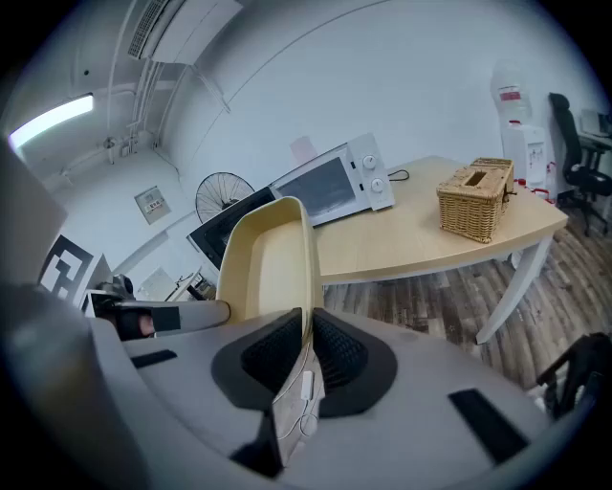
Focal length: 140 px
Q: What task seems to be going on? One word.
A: Moving
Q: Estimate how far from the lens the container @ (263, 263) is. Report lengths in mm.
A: 187 mm
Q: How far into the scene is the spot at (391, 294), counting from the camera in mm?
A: 995 mm
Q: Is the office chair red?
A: No, it's black.
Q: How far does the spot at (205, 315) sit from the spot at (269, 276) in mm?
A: 85 mm
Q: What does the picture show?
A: A gripper holds a pale yellow tray in front of a wooden-topped table with a white microwave and a wicker basket on it, in a room with white walls.
